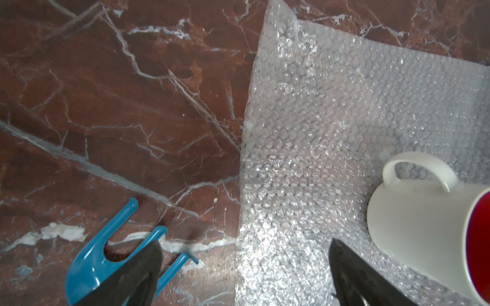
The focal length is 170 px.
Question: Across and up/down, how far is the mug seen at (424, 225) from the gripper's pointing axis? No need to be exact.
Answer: The alignment correction needed for the mug seen at (424, 225) in the gripper's own frame is 6 in right and 1 in down.

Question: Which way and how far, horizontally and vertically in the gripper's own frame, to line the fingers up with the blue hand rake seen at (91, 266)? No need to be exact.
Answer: Move the gripper 5 in left and 2 in down.

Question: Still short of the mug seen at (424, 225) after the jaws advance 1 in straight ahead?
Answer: Yes.

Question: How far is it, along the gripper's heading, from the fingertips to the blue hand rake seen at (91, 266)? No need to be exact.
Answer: Roughly 1 in ahead of the tips.

